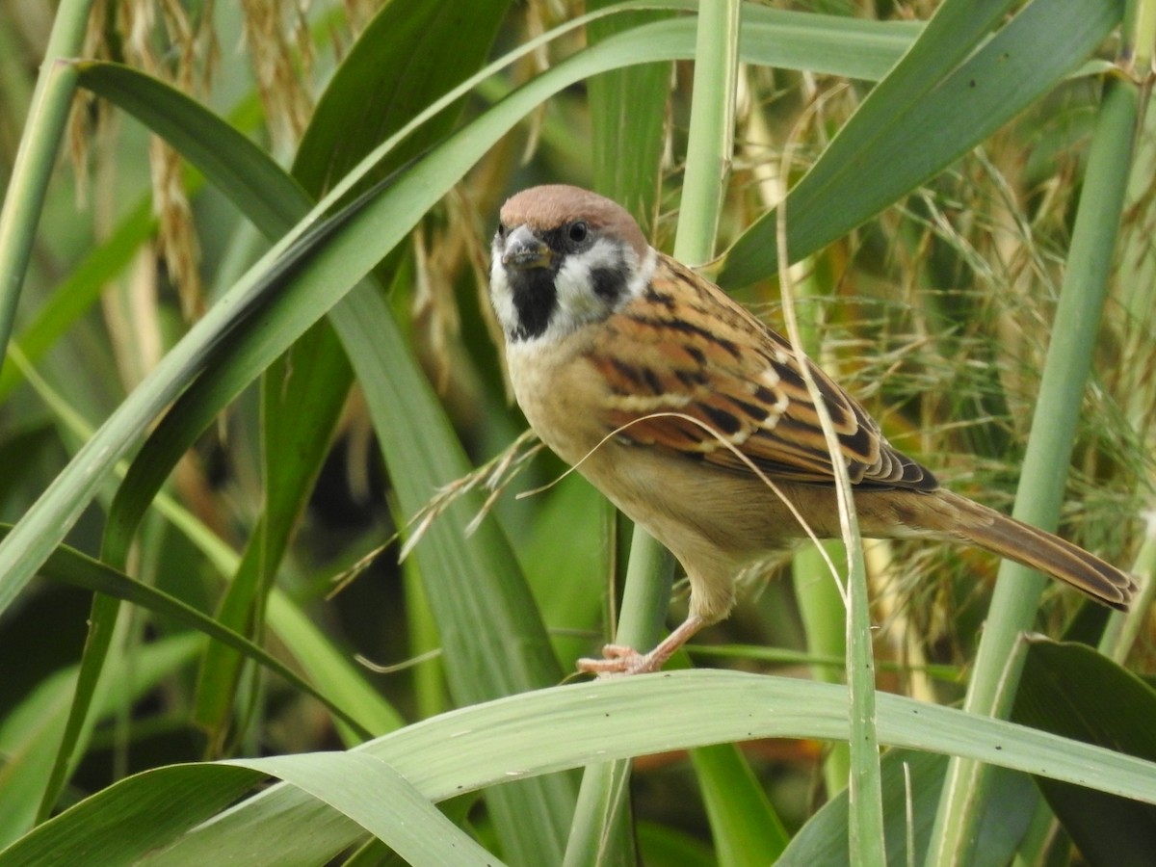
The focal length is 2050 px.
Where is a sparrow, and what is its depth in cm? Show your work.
Pixel: (707, 416)
Edge pixels: (490, 273), (1123, 606)
Size in the image = sqrt((1123 - 490)**2 + (606 - 273)**2) = 715 px
Real size ~ 13.0 cm
Distance from the camera = focal length * real size / size in the image = 2050 * 13.0 / 715 = 37.3 cm
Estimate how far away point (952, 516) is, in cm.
36.2
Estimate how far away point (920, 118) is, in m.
0.305
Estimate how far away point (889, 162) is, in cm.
30.5
